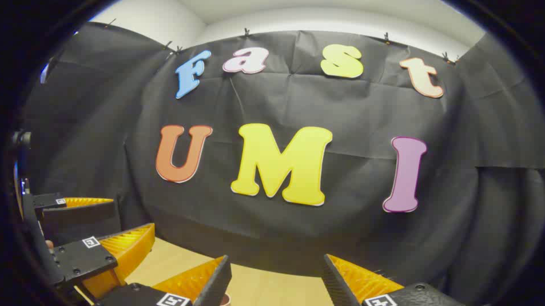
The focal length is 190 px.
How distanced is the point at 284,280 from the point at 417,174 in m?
0.710

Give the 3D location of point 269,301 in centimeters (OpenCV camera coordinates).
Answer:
(-1.8, 57.3, 42.4)

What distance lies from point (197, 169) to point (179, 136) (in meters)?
0.214

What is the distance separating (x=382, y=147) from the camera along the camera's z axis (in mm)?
534

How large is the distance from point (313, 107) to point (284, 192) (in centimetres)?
35.8

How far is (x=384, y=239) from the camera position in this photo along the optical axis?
441mm

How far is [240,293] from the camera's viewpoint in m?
0.461

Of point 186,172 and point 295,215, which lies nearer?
point 295,215

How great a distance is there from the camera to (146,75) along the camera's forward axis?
89.8 centimetres

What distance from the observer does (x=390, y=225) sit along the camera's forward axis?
449 mm

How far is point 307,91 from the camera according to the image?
66.5cm

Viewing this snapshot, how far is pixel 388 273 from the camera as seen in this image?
40.9 centimetres

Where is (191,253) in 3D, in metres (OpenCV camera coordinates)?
(-0.435, 0.576, 0.743)

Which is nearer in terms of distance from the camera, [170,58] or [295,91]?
[295,91]

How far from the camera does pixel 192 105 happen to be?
0.783 m

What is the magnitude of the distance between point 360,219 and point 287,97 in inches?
21.67

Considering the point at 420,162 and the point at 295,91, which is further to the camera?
the point at 295,91

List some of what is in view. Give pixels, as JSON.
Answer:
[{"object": "plain white wall", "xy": [163, 20]}]
